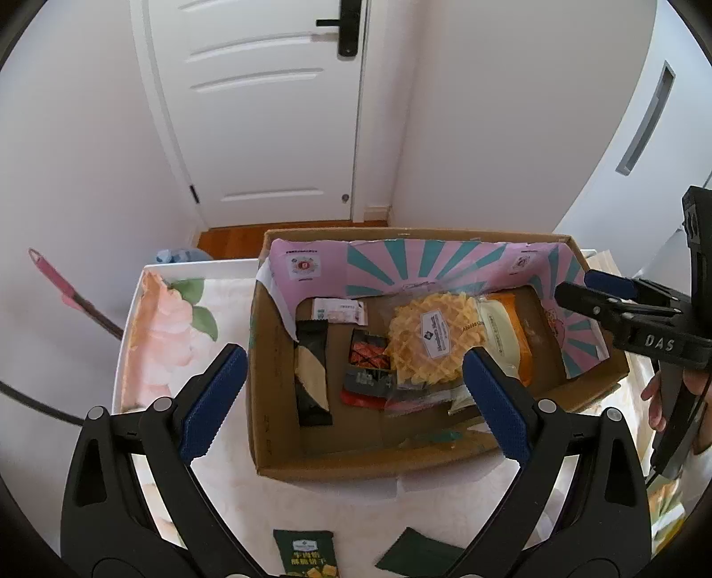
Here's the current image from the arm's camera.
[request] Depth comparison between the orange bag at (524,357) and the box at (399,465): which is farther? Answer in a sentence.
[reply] Between the orange bag at (524,357) and the box at (399,465), the greater distance from the camera belongs to the orange bag.
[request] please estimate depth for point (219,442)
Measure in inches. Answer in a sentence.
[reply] The distance from the camera to point (219,442) is 7.6 in.
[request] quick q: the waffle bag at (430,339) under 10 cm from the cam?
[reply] Nope
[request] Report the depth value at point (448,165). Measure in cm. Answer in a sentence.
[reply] The z-distance from the camera to point (448,165) is 66.8 cm.
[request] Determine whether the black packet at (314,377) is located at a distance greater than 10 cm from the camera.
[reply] Yep
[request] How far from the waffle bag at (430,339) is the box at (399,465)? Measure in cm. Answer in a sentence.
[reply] A straight line from the box at (399,465) to the waffle bag at (430,339) would be 10.9 cm long.
